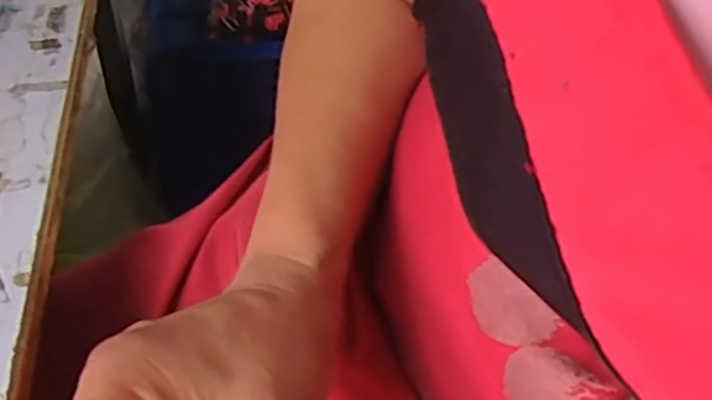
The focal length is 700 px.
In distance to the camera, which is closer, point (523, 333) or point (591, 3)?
point (591, 3)

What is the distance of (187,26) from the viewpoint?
832mm

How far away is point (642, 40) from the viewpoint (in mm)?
178

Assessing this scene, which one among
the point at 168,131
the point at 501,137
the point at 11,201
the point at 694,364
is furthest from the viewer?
the point at 168,131

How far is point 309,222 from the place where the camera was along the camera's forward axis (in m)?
0.277

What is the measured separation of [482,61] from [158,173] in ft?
2.413

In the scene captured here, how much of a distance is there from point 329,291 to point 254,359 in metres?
0.048

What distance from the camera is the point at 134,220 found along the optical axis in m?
0.896

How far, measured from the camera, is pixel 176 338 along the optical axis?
0.732 ft

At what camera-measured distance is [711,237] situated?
169 millimetres

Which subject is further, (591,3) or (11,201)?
(11,201)

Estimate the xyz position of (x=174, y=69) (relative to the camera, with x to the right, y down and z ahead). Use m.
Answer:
(-0.213, -0.153, 0.803)

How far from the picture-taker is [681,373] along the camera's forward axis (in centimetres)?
16.9

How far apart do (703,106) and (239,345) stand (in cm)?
14.9

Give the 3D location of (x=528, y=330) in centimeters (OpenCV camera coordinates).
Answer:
(5.6, 4.2, 23.6)

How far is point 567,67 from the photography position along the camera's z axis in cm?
19.2

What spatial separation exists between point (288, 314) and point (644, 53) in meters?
0.137

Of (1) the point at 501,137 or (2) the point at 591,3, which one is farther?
(1) the point at 501,137

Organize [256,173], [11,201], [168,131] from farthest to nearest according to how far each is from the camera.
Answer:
[168,131] → [256,173] → [11,201]

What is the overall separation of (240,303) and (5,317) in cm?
19.6

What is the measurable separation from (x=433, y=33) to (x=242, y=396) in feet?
0.448

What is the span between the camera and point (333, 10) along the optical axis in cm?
35.5

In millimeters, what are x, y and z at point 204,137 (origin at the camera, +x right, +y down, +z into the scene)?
(-197, -81, 898)
